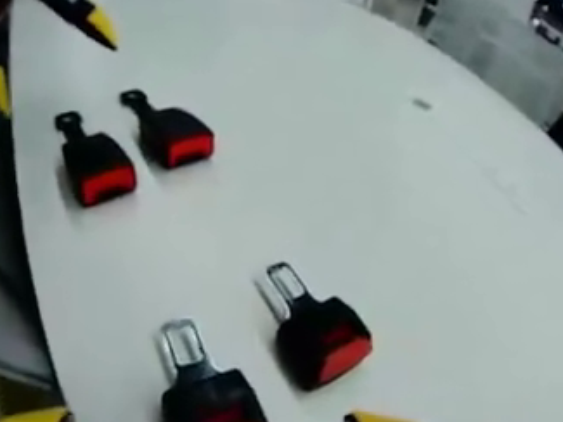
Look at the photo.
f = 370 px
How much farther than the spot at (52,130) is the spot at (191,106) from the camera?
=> The spot at (191,106) is farther by 8.2 cm.
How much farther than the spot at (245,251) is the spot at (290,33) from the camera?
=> The spot at (290,33) is farther by 43.7 cm.
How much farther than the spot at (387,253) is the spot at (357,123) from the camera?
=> The spot at (357,123) is farther by 15.9 cm.
